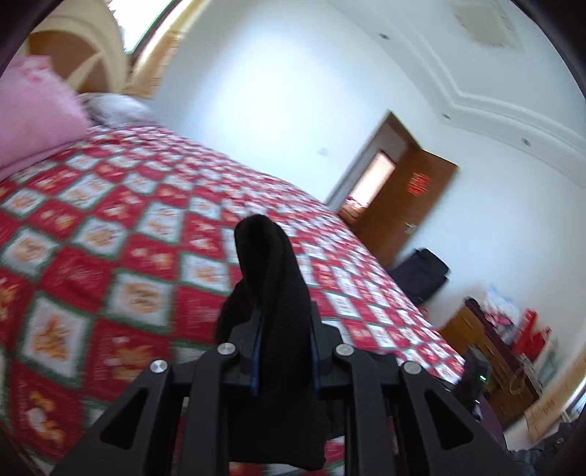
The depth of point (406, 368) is 6 cm.
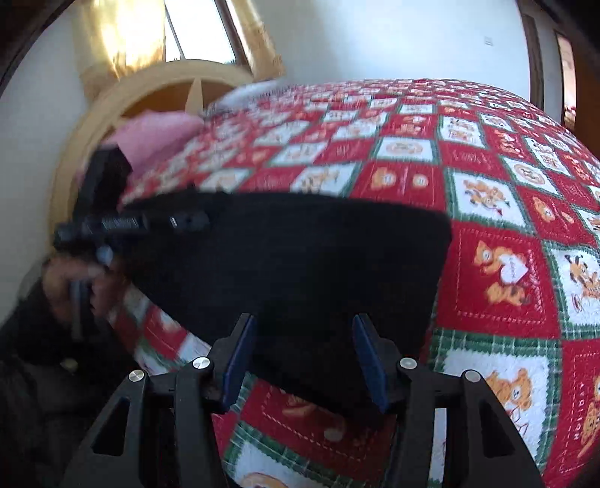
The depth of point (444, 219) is 16 cm.
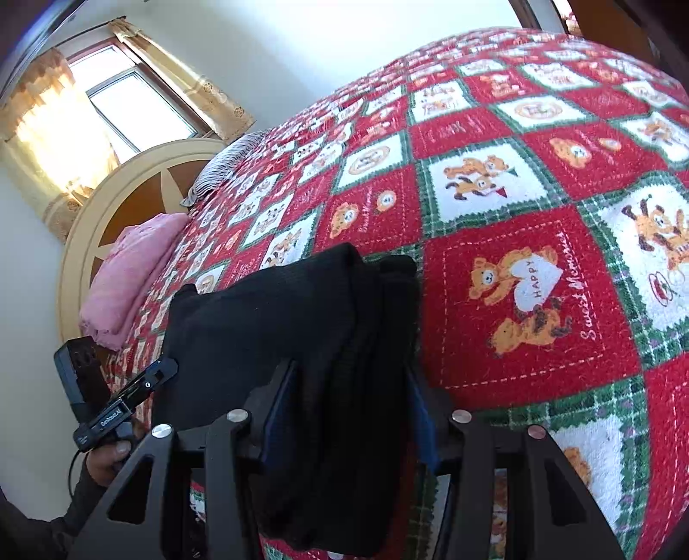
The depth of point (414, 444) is 9 cm.
